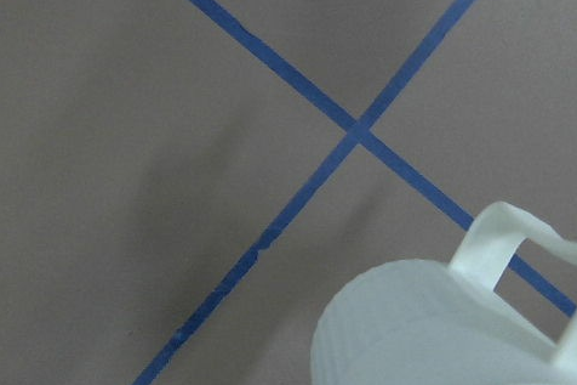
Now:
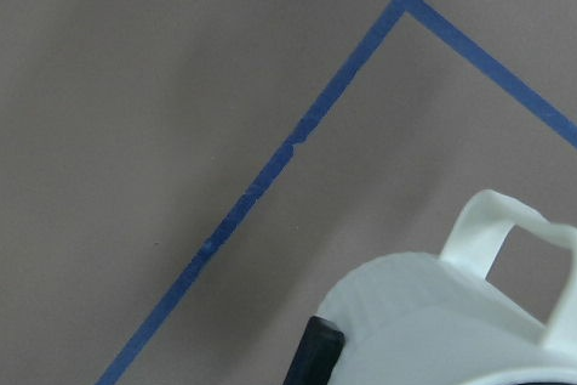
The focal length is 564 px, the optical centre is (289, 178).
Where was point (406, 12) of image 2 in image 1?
[359, 144]
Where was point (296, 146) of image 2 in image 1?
[260, 252]
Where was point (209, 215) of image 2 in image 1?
[181, 309]
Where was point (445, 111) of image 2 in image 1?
[390, 226]
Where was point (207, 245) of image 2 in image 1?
[179, 335]
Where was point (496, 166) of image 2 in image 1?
hidden
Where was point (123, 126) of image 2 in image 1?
[106, 231]
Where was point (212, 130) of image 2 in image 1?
[187, 236]
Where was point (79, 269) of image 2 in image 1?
[61, 353]
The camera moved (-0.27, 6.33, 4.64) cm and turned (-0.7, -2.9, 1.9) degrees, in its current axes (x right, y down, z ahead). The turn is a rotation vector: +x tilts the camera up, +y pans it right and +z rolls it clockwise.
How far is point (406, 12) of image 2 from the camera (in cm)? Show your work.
In image 1: (359, 144)
Lens distortion: small
Corrected for the turn = (359, 144) rotated by (0.7, 2.9, -1.9) degrees = (387, 134)
Disparity in y = 134 − 12 = 122 px
Pixels from centre = 134 − 178 = -44 px
Depth = (focal length × move down − pixels from centre × move ahead) ÷ disparity = (564 × 6.33 − (-44) × 4.64) ÷ 122 = (3570.12 − (-204.16)) ÷ 122 = 3774.28 ÷ 122 = 30.9 cm
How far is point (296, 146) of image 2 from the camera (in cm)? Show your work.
In image 1: (260, 252)
Lens distortion: small
Corrected for the turn = (260, 252) rotated by (0.7, 2.9, -1.9) degrees = (291, 245)
Disparity in y = 245 − 146 = 99 px
Pixels from centre = 245 − 178 = 67 px
Depth = (focal length × move down − pixels from centre × move ahead) ÷ disparity = (564 × 6.33 − 67 × 4.64) ÷ 99 = (3570.12 − 310.88) ÷ 99 = 3259.24 ÷ 99 = 32.9 cm
